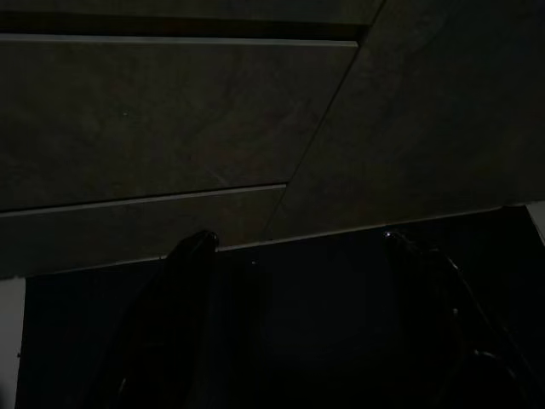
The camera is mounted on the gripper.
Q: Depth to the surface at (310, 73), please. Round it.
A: 32 cm.
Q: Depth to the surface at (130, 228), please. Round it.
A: 55 cm.
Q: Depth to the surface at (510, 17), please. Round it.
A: 30 cm.
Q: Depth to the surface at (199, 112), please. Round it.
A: 34 cm.
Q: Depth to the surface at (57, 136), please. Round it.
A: 33 cm.
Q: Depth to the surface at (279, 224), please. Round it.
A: 64 cm.
